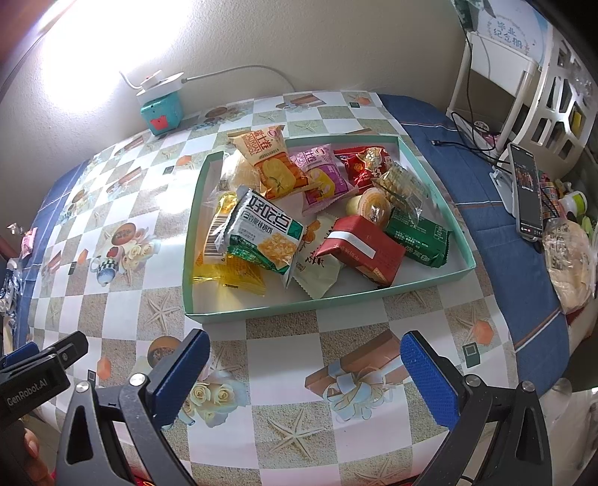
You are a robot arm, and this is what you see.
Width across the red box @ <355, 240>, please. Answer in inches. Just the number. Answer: 1.7
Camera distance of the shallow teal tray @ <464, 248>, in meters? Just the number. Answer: 0.209
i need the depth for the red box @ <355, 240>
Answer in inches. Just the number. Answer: 7.5
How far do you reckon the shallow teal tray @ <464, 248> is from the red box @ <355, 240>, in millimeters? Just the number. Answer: 135
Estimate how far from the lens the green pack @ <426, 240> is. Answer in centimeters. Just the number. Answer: 21.0
